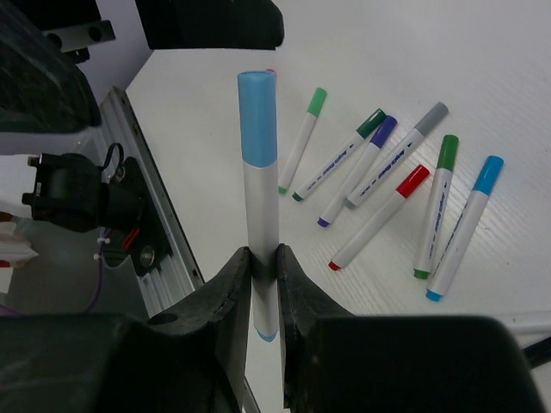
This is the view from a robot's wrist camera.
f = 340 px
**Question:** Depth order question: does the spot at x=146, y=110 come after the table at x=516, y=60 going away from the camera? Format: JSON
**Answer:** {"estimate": true}

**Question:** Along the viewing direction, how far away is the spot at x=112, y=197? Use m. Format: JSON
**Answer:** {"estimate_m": 0.45}

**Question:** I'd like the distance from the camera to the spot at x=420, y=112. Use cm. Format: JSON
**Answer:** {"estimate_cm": 31}

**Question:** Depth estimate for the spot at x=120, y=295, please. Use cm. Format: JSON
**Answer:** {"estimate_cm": 50}

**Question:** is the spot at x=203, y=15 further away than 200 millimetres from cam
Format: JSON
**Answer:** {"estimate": false}

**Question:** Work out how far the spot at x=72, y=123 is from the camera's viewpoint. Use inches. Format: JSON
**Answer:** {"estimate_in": 3}

